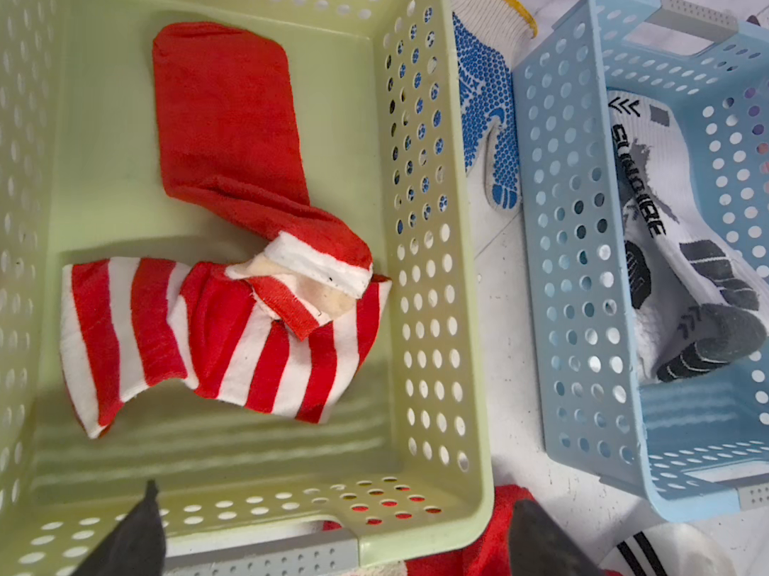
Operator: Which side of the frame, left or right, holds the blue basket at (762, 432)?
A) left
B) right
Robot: B) right
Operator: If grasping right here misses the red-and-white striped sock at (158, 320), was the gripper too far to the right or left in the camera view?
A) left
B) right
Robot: B) right
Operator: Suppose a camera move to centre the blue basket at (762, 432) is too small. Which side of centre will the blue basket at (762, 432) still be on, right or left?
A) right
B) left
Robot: A) right
